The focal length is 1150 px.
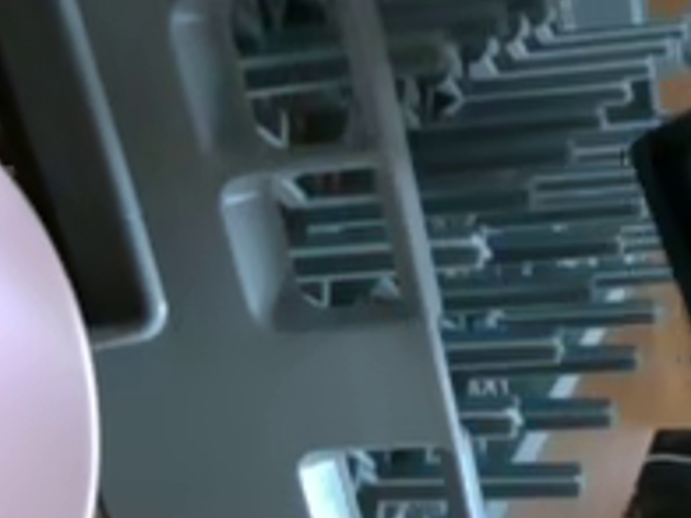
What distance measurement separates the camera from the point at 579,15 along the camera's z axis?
2.295 feet

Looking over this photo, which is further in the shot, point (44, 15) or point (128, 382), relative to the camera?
point (128, 382)

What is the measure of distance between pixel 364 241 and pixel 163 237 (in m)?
0.047

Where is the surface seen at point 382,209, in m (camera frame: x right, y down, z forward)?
(0.009, -0.011, 0.270)

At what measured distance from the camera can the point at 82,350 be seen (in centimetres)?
24.1

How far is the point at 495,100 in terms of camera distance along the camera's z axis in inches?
21.28

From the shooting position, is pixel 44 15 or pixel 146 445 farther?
pixel 146 445

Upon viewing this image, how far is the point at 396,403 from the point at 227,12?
0.313 feet

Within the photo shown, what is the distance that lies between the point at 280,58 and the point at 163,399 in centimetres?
9.2

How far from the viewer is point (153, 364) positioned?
0.300 m

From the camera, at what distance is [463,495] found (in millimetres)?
285

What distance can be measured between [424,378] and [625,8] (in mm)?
467

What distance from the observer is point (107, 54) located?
10.92 inches

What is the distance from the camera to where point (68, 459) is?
0.238 metres

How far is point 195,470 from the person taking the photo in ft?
1.008

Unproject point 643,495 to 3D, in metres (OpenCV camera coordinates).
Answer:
(0.240, 0.192, 0.903)

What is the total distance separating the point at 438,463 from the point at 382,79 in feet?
0.309

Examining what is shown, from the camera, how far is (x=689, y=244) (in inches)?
6.21

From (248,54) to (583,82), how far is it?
1.070ft

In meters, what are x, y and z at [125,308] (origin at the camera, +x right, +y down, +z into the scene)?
(-0.051, 0.013, 0.296)
